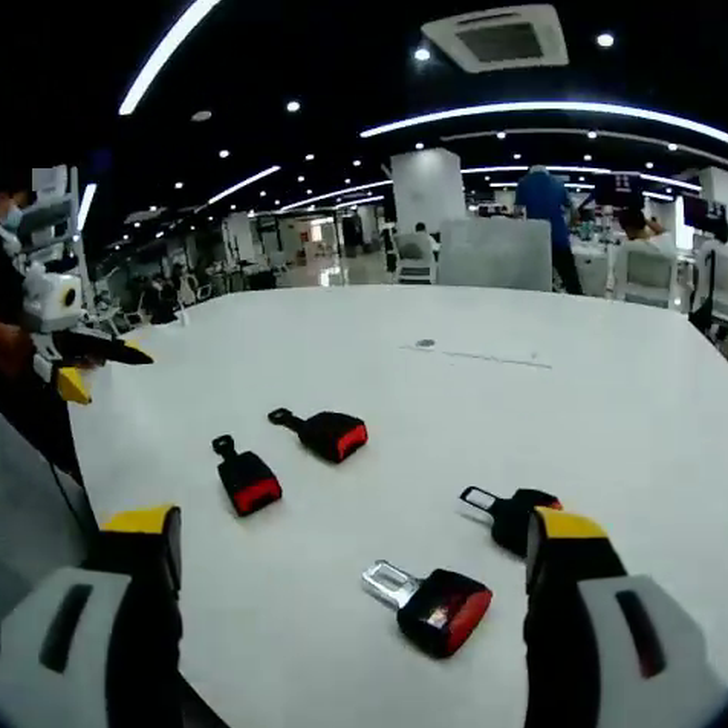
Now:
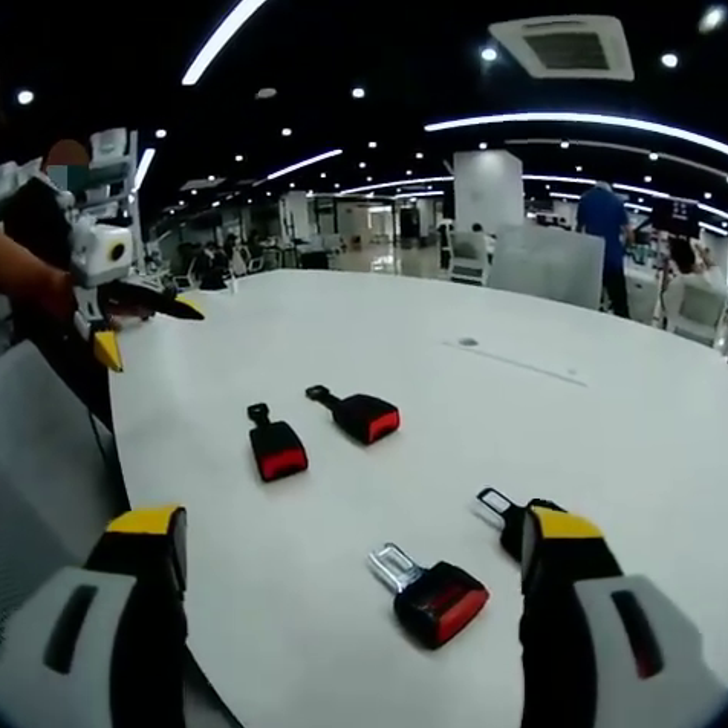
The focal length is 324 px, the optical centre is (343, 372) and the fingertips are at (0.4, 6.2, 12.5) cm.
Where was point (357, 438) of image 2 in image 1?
[327, 457]
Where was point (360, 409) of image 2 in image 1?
[325, 427]
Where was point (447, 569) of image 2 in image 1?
[444, 576]
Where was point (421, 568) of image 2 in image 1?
[417, 579]
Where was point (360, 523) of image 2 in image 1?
[345, 544]
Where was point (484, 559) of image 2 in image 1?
[477, 556]
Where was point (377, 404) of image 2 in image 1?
[342, 420]
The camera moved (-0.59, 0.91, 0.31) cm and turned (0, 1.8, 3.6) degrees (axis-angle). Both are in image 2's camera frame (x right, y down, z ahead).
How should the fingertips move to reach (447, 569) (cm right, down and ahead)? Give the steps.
Same point in image 1: (444, 576)
Lens distortion: too large to triangulate
Depth: about 16.9 cm
Right of the camera: about 6.5 cm
Down from the camera: about 12.4 cm
From the fingertips = (right, down, depth) - fingertips = (6.5, 12.4, 16.9) - (0.4, 6.2, 12.5) = (6.1, 6.2, 4.4) cm
Would the fingertips close on that exact spot? no
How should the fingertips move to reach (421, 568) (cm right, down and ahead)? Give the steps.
Same point in image 1: (417, 579)
Lens distortion: too large to triangulate
Depth: about 19.2 cm
Right of the camera: about 5.4 cm
Down from the camera: about 13.6 cm
From the fingertips = (right, down, depth) - fingertips = (5.4, 13.6, 19.2) - (0.4, 6.2, 12.5) = (5.0, 7.4, 6.7) cm
Would the fingertips close on that exact spot? no
